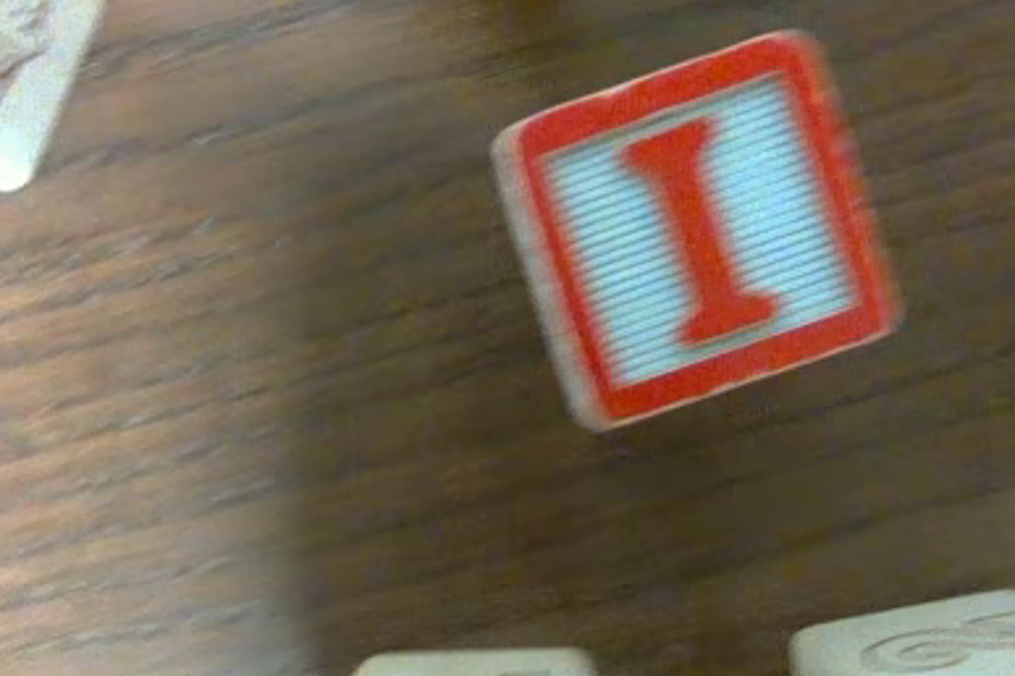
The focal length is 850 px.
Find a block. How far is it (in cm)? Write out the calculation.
Position in the image: (680, 192)
Edges: (533, 285), (855, 175)
Size in the image = √((855 − 533)² + (285 − 175)²) = 340 px
Real size ≈ 3.1 cm
Distance from the camera = focal length × real size / size in the image = 850 × 3.1 / 340 = 7.8 cm
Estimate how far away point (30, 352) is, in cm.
11.1
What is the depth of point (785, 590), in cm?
10.9
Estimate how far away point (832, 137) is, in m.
0.077
